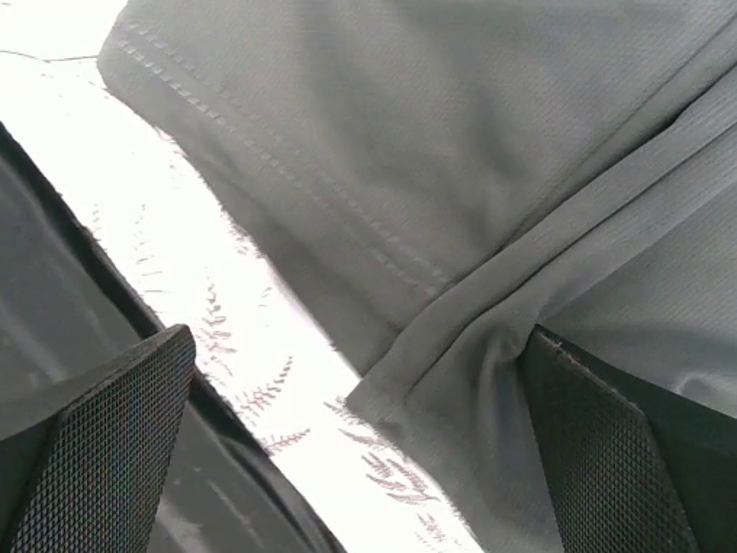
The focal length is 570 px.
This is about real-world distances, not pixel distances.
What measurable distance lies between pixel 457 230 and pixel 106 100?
0.122 m

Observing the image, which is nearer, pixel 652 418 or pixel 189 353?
pixel 652 418

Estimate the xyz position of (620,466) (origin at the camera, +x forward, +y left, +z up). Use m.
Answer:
(0.092, -0.040, -0.030)

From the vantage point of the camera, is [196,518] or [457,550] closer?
[457,550]

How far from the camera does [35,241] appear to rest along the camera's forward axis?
217 millimetres

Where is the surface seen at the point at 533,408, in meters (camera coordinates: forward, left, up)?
(0.138, -0.040, -0.032)

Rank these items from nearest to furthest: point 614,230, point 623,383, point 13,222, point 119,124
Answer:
point 623,383
point 614,230
point 119,124
point 13,222

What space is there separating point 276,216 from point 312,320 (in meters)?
0.034

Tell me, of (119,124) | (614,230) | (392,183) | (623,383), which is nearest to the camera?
(623,383)

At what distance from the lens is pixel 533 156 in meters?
0.142

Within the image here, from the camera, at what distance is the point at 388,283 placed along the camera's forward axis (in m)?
0.168

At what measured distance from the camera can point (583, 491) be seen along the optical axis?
10.7 cm

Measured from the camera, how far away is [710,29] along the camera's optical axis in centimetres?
12.1

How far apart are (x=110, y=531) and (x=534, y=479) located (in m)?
0.104

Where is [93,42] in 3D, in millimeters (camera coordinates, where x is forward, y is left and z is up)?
(178, 88, 75)

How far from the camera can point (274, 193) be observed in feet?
0.563

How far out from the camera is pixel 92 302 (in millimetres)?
216

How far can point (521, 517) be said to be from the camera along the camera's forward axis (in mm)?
154

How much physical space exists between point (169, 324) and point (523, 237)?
5.09 inches

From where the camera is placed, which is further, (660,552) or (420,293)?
(420,293)

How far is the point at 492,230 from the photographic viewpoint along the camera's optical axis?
152 millimetres

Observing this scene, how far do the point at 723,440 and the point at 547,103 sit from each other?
8.8 cm

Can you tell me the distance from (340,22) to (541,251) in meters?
0.079
